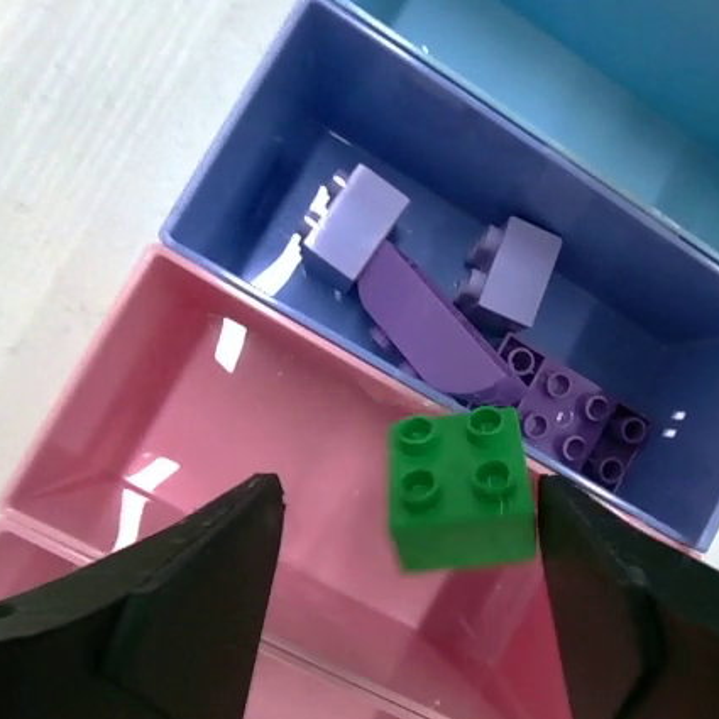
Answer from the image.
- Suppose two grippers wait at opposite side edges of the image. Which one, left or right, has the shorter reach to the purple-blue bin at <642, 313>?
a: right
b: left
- a: right
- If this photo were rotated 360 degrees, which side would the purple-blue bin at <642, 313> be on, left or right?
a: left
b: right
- b: right
